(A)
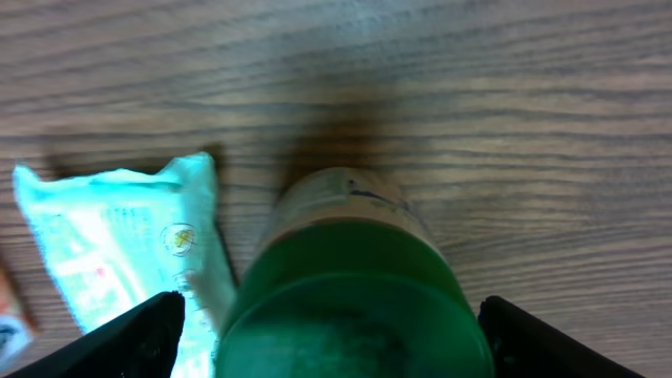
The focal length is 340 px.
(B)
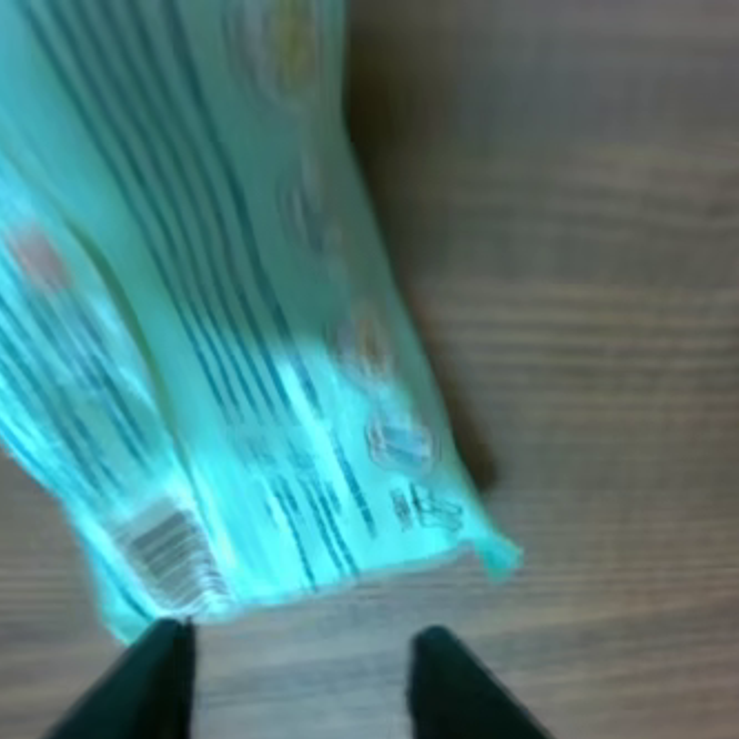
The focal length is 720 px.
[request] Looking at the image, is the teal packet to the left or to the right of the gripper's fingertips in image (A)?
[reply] left
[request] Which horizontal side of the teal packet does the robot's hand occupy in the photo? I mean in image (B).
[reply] right
